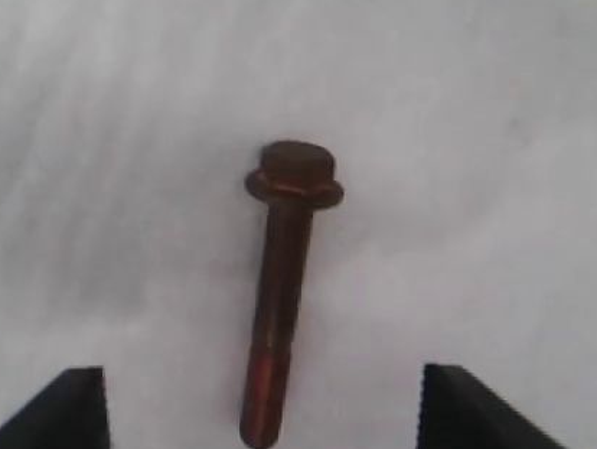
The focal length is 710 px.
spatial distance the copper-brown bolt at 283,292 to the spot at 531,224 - 6.6 cm
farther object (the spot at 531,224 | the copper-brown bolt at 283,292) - The spot at 531,224
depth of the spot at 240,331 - 16.0 cm
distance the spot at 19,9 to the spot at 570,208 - 13.3 cm
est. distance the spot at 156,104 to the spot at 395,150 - 5.4 cm
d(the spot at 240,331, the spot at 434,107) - 6.6 cm
